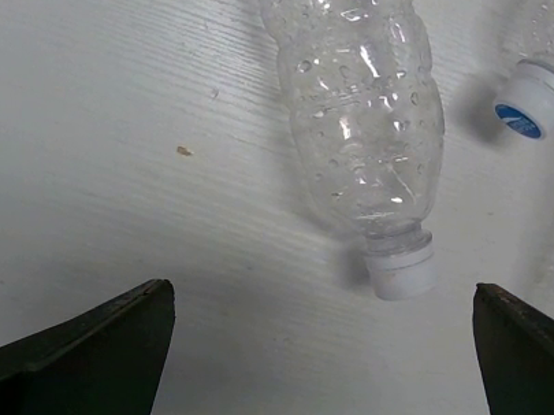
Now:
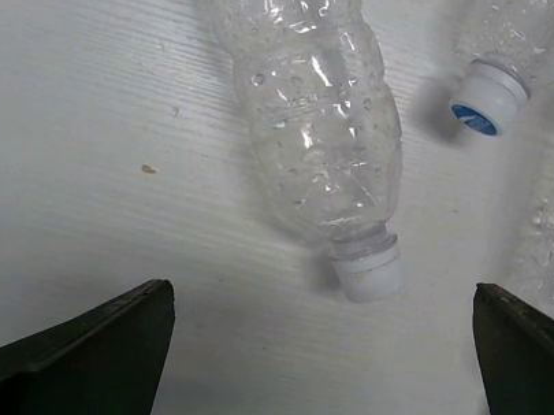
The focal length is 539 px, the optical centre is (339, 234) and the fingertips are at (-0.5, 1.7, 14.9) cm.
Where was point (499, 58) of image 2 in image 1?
[549, 59]
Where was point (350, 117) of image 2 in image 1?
[396, 110]
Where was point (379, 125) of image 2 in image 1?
[424, 120]
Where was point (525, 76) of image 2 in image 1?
out of view
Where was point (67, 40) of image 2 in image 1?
[111, 15]
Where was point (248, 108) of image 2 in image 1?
[290, 96]
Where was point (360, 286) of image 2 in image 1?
[390, 284]
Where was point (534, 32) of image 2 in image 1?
out of view
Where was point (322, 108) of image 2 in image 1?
[367, 99]
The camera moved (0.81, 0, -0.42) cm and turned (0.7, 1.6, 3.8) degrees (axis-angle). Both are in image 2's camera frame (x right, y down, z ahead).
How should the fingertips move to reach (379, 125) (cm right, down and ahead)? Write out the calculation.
In image 1: (424, 120)
Lens distortion: small
Without the rotation = (424, 120) rotated by (-0.7, -1.6, -3.8) degrees = (401, 122)
Shift in x = 401 - 379 = 22 px
Pixels from centre = 401 - 339 = 62 px
Depth = (focal length * move right - pixels from centre * move ahead) / shift = (539 * 0.81 - 62 * (-0.42)) / 22 = (436.59 - (-26.04)) / 22 = 462.63 / 22 = 21.0 cm
Right of the camera = (x - centre x) * depth / focal length = (379 - 339) * 21.0 / 539 = 1.6 cm
Down from the camera = (y - centre y) * depth / focal length = (125 - 234) * 21.0 / 539 = -4.2 cm
From the fingertips = (right, down, depth) - fingertips = (1.6, -4.2, 21.0) - (-0.5, 1.7, 14.9) = (2.1, -5.9, 6.1) cm
Between the fingers? no
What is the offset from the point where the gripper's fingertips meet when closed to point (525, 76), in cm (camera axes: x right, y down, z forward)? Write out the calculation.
In image 1: out of view, so can't triangulate
Depth by eye ~ 24.5 cm
Right of the camera = (x - centre x) * depth / focal length = (525 - 339) * 24.5 / 539 = 8.5 cm
Down from the camera = (y - centre y) * depth / focal length = (76 - 234) * 24.5 / 539 = -7.2 cm
From the fingertips = (right, down, depth) - fingertips = (8.5, -7.2, 24.5) - (-0.5, 1.7, 14.9) = (9.0, -8.9, 9.6) cm
Between the fingers? no
